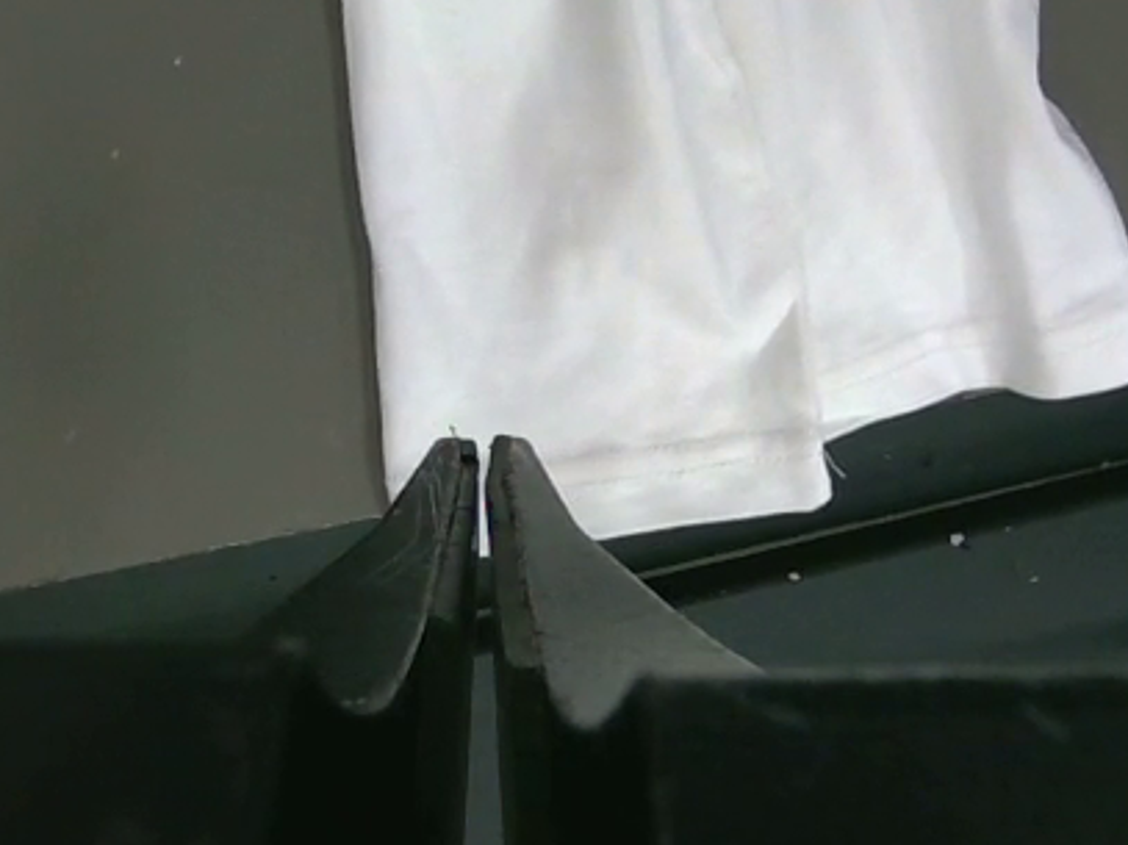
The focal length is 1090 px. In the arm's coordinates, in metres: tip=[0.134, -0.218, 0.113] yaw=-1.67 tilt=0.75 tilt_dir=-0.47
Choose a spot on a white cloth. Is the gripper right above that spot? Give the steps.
White cloth: pixel (727, 187)
Spot straight below the gripper: (343, 332)
Offset right in the picture ≈ 0.089 m
Offset up in the picture ≈ 0.032 m
Picture right, in the arm's axes = (cos(yaw), sin(yaw)) = (cos(-1.67), sin(-1.67)) = (-0.099, -0.995)
Picture up, in the arm's axes = (-sin(yaw), cos(yaw)) = (0.995, -0.099)
Move = offset right × picture right + offset up × picture up = 0.089 × (-0.099, -0.995) + 0.032 × (0.995, -0.099) = (0.023, -0.092) m
Target = tip + move = (0.134, -0.218) + (0.023, -0.092) = (0.157, -0.310) m
Distance to move = √(0.023² + (-0.092)²) = 0.095 m
Lined up (within 0.02 m)? 0.095 ≥ 0.02, so no
